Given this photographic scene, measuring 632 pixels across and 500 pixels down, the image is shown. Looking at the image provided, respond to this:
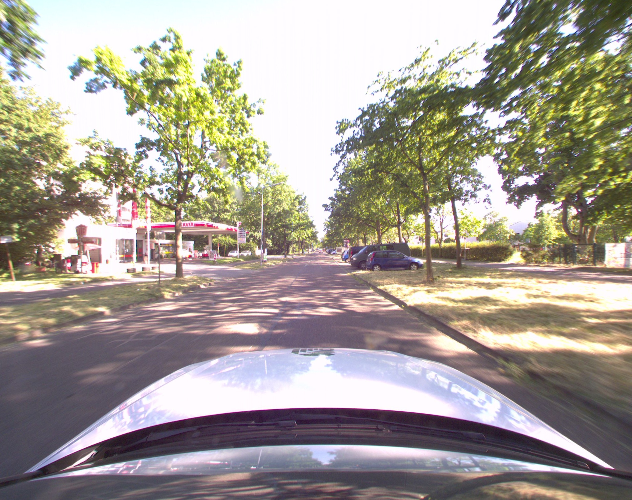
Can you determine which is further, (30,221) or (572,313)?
(30,221)

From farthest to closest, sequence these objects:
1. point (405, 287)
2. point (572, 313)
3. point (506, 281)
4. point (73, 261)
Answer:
point (73, 261) > point (506, 281) > point (405, 287) > point (572, 313)

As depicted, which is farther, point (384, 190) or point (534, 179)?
point (534, 179)

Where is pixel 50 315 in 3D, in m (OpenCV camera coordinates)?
(-6.57, 1.60, 6.26)

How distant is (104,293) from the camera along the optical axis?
9769 mm

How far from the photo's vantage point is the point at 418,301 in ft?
23.7

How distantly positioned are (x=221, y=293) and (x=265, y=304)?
3.94 m

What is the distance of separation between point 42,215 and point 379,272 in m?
21.0

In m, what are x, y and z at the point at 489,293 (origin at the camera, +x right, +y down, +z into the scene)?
(5.33, 1.31, 8.19)

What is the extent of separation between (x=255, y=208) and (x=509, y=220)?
81663 millimetres

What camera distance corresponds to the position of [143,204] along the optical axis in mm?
19649

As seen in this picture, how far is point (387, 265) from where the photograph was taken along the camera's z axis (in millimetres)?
17424

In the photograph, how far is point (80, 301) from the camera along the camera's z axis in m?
8.53

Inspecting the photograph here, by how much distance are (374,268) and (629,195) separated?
48.5 ft

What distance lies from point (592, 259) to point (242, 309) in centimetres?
2168

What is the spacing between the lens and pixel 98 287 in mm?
12359

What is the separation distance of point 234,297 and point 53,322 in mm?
4641

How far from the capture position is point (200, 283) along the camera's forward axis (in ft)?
44.1

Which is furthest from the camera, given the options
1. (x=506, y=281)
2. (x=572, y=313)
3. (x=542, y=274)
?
(x=542, y=274)

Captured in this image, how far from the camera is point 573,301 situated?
7000 millimetres

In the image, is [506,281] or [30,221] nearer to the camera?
[506,281]

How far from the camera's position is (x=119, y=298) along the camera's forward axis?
8935mm

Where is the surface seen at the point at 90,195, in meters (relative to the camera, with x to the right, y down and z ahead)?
(-14.99, -3.57, 16.94)
